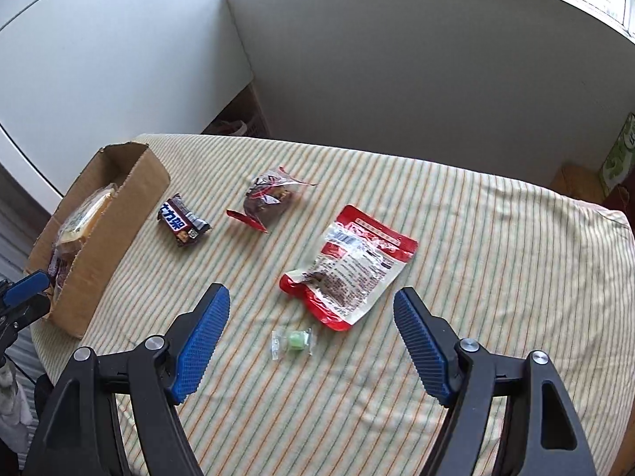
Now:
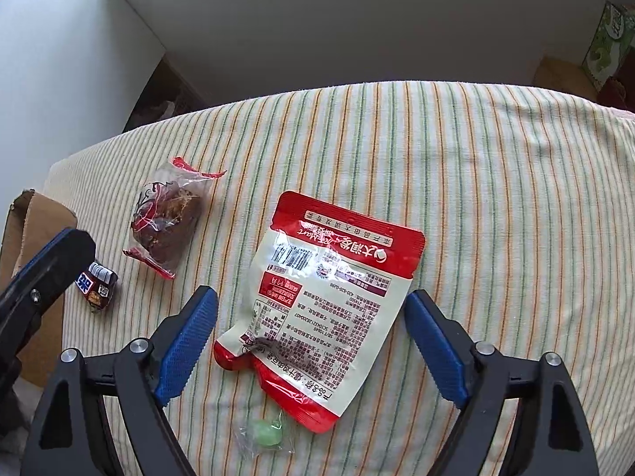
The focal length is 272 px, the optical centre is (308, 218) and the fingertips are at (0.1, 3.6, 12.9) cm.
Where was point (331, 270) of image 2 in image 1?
[364, 248]
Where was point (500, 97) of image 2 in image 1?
[486, 182]
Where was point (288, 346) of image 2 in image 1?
[331, 280]
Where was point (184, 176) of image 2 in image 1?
[286, 178]
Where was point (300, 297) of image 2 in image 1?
[345, 256]
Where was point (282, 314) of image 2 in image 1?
[334, 262]
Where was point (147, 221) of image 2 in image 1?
[262, 195]
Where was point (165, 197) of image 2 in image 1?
[275, 185]
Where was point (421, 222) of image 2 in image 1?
[418, 238]
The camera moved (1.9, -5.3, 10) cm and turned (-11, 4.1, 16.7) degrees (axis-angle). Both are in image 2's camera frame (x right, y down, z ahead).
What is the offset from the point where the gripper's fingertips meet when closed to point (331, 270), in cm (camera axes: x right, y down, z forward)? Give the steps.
Same point in image 1: (364, 248)
Lens distortion: small
Corrected for the turn = (364, 248) rotated by (11, -4.1, -16.7) degrees = (343, 182)
Disparity in y = 182 - 270 = -88 px
Pixels from centre = 182 - 218 = -36 px
Depth = (focal length × move down - pixels from centre × move ahead) / disparity = (272 × (-5.3) - (-36) × 10) / (-88) = (-1441.6 - (-360)) / (-88) = -1081.6 / (-88) = 12.3 cm
Right of the camera = (x - centre x) × depth / focal length = (331 - 308) × 12.3 / 272 = 1.0 cm
Down from the camera = (y - centre y) × depth / focal length = (270 - 218) × 12.3 / 272 = 2.4 cm
From the fingertips = (right, down, depth) - fingertips = (1.0, 2.4, 12.3) - (0.1, 3.6, 12.9) = (0.9, -1.2, -0.6) cm
Between the fingers? maybe
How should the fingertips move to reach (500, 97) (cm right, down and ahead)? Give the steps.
Same point in image 1: (486, 182)
Lens distortion: too large to triangulate
Depth by eye ≈ 12.9 cm
Right of the camera ≈ 12.3 cm
Down from the camera ≈ -7.7 cm
From the fingertips = (right, down, depth) - fingertips = (12.3, -7.7, 12.9) - (0.1, 3.6, 12.9) = (12.2, -11.3, 0.0) cm
Between the fingers? no
